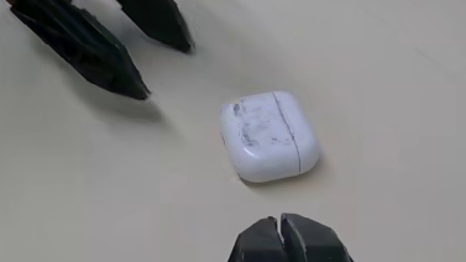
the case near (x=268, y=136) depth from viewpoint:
239 mm.
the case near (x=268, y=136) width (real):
44 mm.
